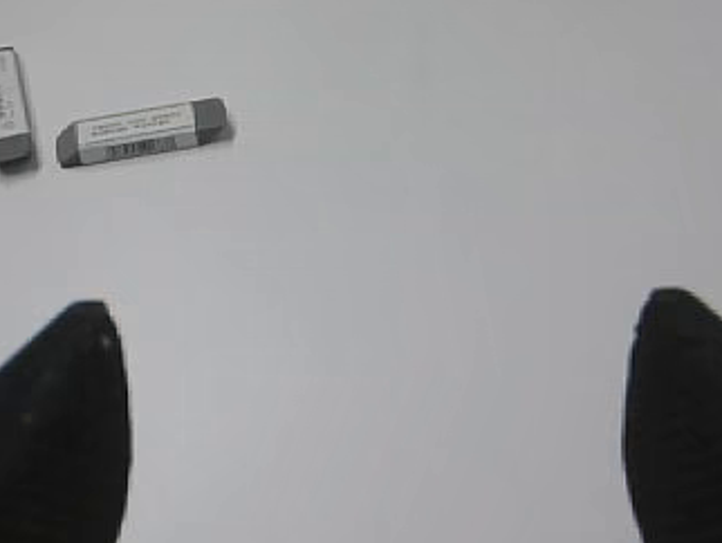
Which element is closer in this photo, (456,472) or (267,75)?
(456,472)

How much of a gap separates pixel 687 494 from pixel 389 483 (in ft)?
0.815

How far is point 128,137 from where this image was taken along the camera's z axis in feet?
1.319

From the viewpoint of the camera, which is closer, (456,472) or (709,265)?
(456,472)

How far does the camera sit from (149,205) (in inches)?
15.77

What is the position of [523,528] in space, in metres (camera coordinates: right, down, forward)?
(0.049, 0.077, 0.342)

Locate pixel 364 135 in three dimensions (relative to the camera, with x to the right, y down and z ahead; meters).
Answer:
(0.001, -0.052, 0.417)

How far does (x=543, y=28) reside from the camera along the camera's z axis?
0.447 metres

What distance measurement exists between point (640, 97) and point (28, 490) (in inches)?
14.64

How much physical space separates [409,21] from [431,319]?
14.0 centimetres

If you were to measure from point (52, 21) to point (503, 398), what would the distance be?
240 millimetres

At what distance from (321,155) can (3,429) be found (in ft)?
1.066

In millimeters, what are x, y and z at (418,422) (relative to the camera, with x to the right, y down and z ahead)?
(18, 48, 358)

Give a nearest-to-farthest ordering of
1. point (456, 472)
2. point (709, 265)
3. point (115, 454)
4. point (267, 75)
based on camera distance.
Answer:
point (115, 454) < point (456, 472) < point (709, 265) < point (267, 75)

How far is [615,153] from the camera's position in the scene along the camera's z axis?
41.3 cm

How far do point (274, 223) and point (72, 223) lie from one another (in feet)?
0.235

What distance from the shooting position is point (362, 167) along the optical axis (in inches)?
16.13

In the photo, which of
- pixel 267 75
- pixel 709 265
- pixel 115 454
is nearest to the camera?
pixel 115 454

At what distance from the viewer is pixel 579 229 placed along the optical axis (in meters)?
0.395

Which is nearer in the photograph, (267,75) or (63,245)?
(63,245)

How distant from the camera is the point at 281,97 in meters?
0.427

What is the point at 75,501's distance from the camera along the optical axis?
0.345 ft

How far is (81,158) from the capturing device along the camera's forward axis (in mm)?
406
